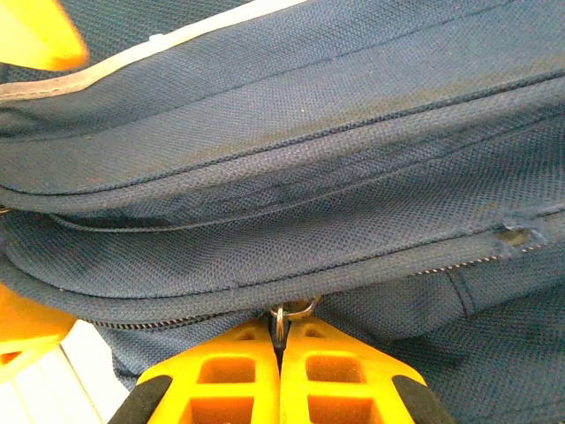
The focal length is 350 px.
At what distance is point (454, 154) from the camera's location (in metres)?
0.084

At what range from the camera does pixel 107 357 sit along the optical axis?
0.774 ft

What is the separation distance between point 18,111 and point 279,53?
8.1cm

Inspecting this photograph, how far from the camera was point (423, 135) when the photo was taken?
0.079m

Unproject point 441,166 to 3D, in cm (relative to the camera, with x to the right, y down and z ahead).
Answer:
(3.9, -1.1, 8.5)

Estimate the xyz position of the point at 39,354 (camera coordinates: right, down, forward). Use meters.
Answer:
(-0.065, 0.039, 0.093)

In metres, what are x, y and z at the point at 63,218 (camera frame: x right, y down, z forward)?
(-0.062, 0.003, 0.099)

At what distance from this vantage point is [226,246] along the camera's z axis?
89 mm

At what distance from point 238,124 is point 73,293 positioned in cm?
6.1

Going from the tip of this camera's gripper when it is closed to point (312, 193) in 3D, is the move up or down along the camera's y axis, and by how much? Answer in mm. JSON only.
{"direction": "up", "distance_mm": 38}

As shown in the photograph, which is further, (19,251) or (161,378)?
(19,251)

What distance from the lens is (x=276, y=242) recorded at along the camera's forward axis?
0.086m

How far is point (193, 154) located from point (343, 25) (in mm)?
51

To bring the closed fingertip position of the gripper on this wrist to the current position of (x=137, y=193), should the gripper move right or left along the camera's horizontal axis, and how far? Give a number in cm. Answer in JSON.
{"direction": "left", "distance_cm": 3.7}

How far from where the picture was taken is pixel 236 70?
95 mm

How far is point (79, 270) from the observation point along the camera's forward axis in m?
0.091

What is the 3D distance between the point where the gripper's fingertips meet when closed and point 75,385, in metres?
0.229

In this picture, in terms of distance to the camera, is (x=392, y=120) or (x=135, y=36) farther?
(x=135, y=36)

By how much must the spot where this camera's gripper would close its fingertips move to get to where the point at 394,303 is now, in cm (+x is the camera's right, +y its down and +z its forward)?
(3.3, -0.6, 0.8)

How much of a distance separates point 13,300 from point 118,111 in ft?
0.196

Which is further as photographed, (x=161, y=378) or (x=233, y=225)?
(x=233, y=225)

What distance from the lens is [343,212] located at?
0.288ft

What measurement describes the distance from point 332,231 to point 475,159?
0.039 m

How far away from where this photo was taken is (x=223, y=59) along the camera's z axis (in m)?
0.095
